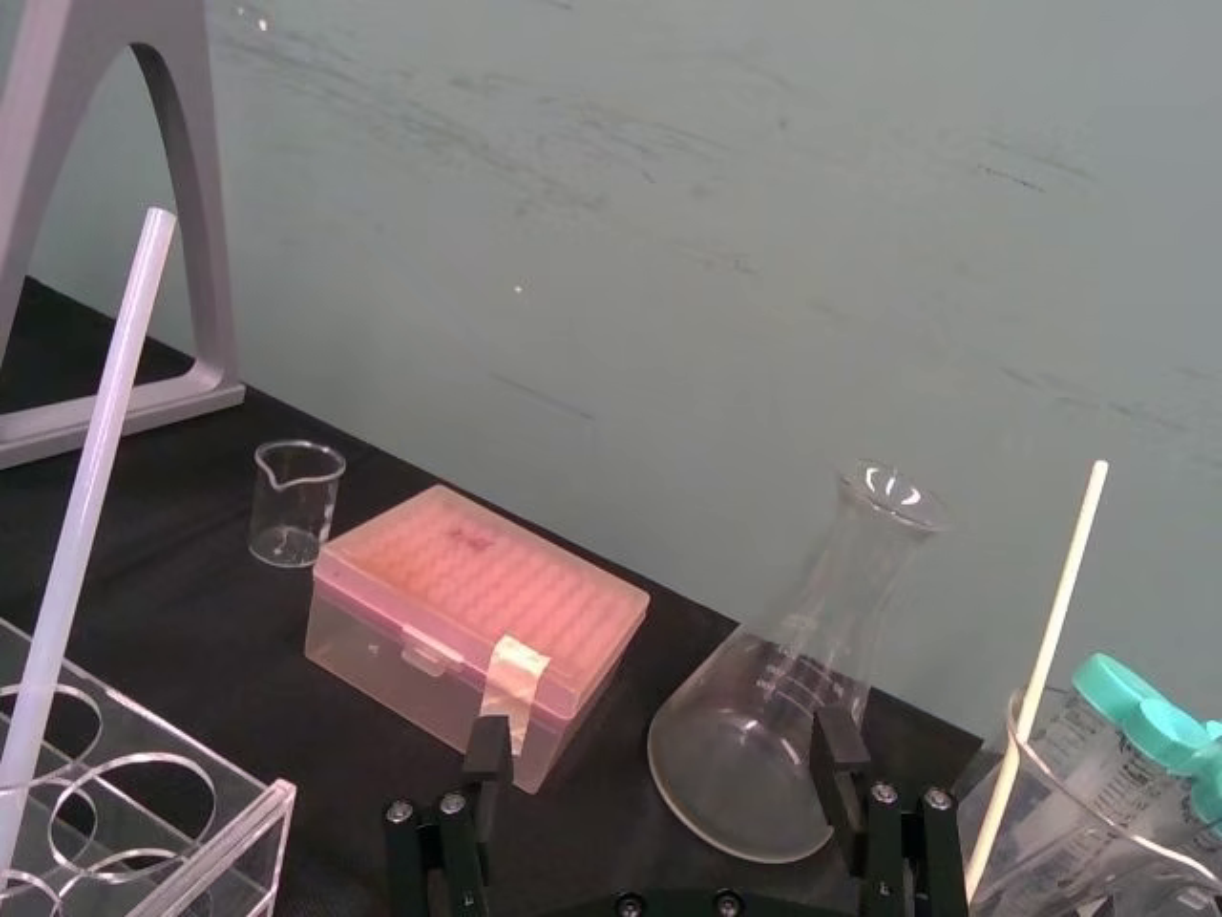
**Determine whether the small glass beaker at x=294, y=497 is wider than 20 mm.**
Yes.

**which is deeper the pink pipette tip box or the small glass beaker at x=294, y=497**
small glass beaker

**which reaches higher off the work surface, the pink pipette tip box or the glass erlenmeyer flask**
glass erlenmeyer flask

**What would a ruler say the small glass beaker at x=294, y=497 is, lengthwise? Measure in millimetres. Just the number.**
60

